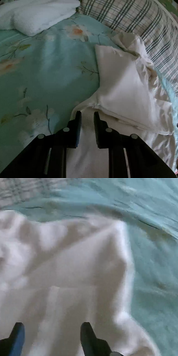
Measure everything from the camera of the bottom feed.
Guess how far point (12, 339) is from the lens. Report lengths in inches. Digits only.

3.3

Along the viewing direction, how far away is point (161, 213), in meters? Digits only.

0.294

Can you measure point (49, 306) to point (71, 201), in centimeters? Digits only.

24.3

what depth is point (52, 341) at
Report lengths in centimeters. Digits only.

17.3

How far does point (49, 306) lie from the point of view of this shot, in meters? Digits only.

0.218

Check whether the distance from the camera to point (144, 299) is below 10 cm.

no

